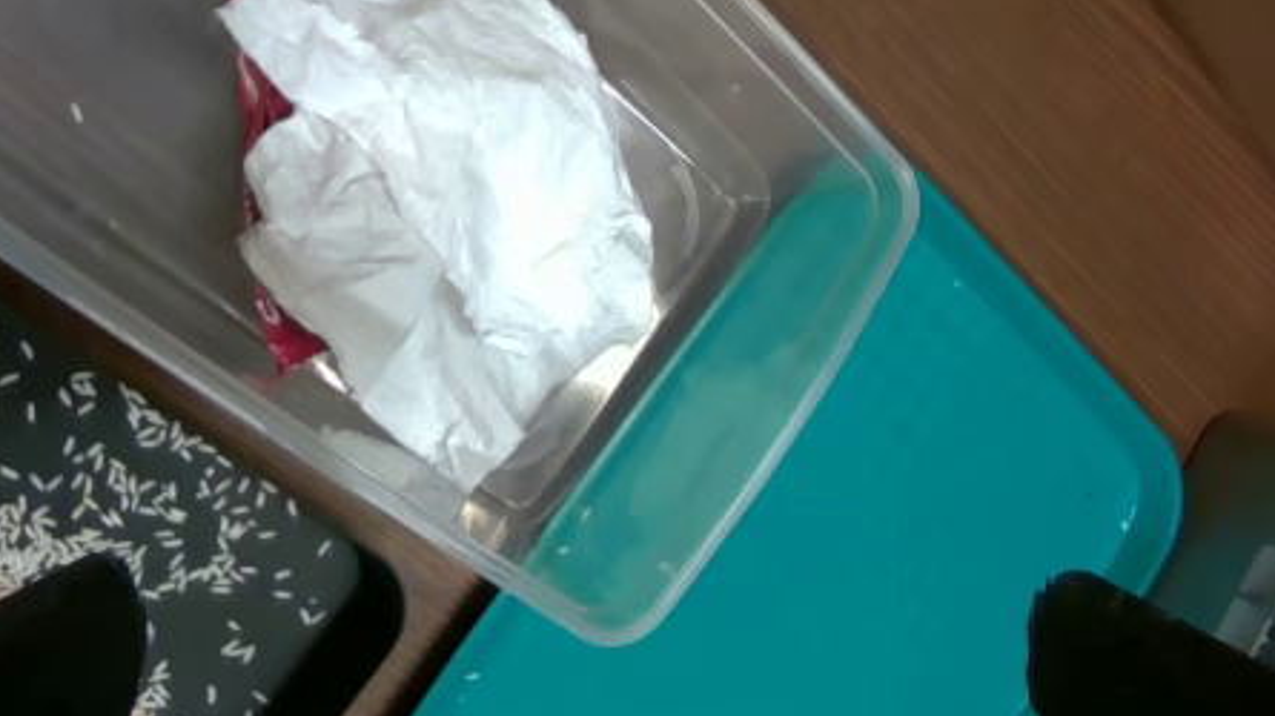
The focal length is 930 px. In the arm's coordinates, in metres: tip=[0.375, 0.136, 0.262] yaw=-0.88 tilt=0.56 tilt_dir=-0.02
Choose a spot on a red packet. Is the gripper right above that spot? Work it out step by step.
Red packet: pixel (265, 305)
Spot straight below the gripper: (330, 356)
Gap right in the image ≈ -0.020 m
Gap up in the image ≈ 0.017 m
Image right, in the arm's axes = (cos(yaw), sin(yaw)) = (cos(-0.88), sin(-0.88)) = (0.637, -0.771)
Image up, in the arm's axes = (-sin(yaw), cos(yaw)) = (0.771, 0.637)
Move = gap right · image right + gap up · image up = -0.020 · (0.637, -0.771) + 0.017 · (0.771, 0.637) = (0.000, 0.026) m
Goal = tip + move = (0.375, 0.136) + (0.000, 0.026) = (0.375, 0.162) m
Distance to move = √(0.000² + 0.026²) = 0.026 m
Lined up (within 0.02 m)? 0.026 ≥ 0.02, so no
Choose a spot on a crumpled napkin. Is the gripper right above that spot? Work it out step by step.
Crumpled napkin: pixel (445, 176)
Spot straight below the gripper: (330, 356)
Gap right in the image ≈ 0.035 m
Gap up in the image ≈ 0.058 m
Image right, in the arm's axes = (cos(yaw), sin(yaw)) = (cos(-0.88), sin(-0.88)) = (0.637, -0.771)
Image up, in the arm's axes = (-sin(yaw), cos(yaw)) = (0.771, 0.637)
Move = gap right · image right + gap up · image up = 0.035 · (0.637, -0.771) + 0.058 · (0.771, 0.637) = (0.067, 0.010) m
Goal = tip + move = (0.375, 0.136) + (0.067, 0.010) = (0.442, 0.146) m
Distance to move = √(0.067² + 0.010²) = 0.068 m
Lined up (within 0.02 m)? 0.068 ≥ 0.02, so no
